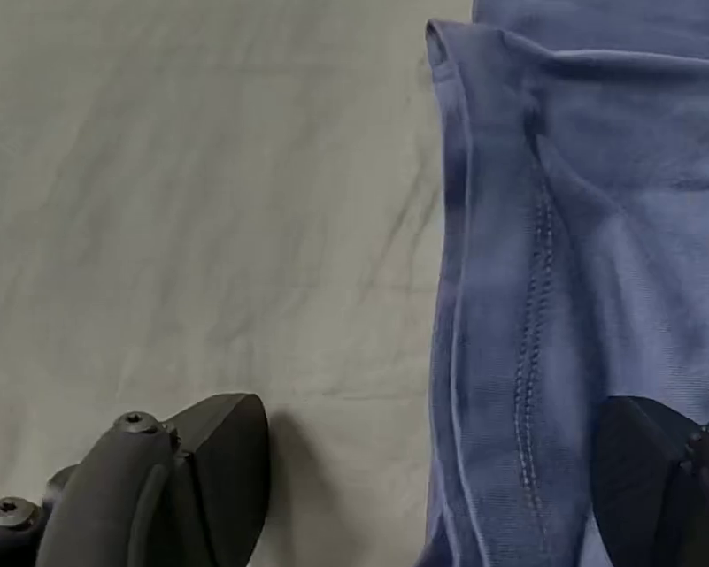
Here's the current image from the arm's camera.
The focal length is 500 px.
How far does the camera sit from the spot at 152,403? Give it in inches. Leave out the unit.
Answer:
4.7
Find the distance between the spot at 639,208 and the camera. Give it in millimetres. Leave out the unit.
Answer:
143
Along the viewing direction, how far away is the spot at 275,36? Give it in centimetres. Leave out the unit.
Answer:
15.2
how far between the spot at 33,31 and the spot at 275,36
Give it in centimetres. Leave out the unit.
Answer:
12.0
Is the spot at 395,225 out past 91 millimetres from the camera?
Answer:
yes
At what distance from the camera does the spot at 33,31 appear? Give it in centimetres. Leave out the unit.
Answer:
17.4
